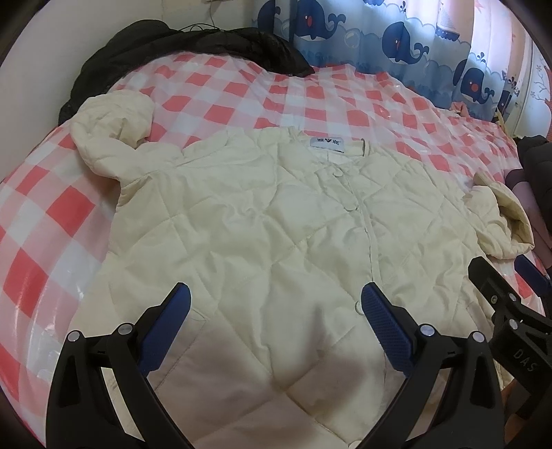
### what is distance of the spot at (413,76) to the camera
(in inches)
Roughly 26.3 in.

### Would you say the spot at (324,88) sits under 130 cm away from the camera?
Yep.

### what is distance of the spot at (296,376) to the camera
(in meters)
Roughly 0.121 m.

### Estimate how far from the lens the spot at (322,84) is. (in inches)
Roughly 22.7 in.

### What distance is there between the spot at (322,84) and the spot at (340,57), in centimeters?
Roughly 29.9 cm.

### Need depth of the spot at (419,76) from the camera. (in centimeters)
Roughly 65.7 cm.

